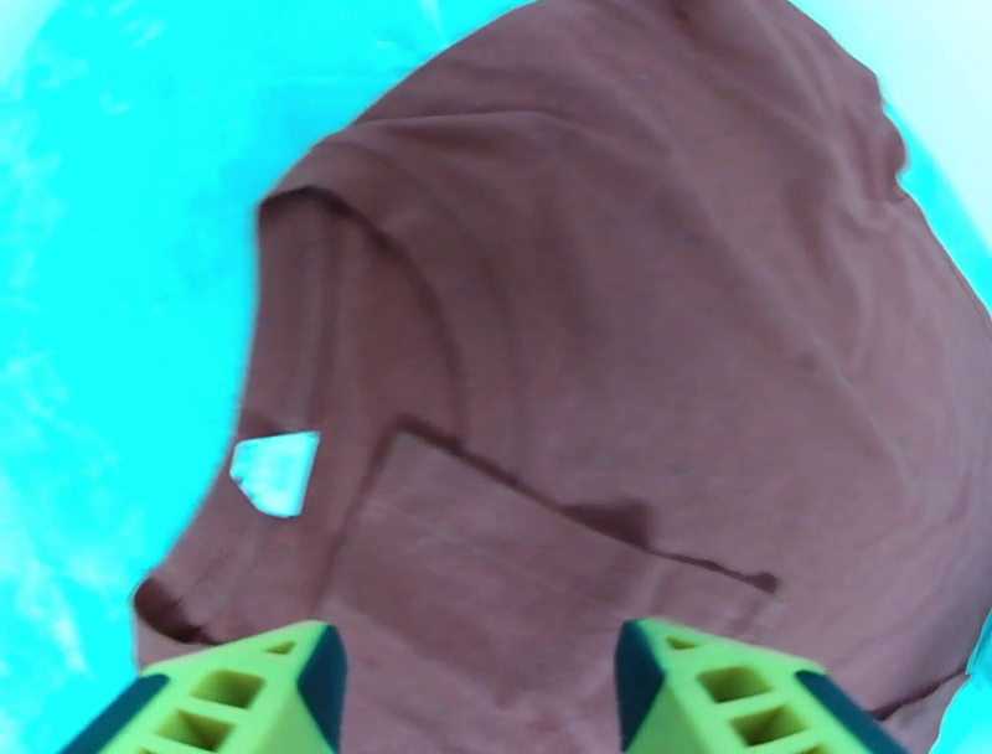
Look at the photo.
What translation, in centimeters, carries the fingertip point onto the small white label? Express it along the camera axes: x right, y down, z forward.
(-6.8, -2.1, 6.6)
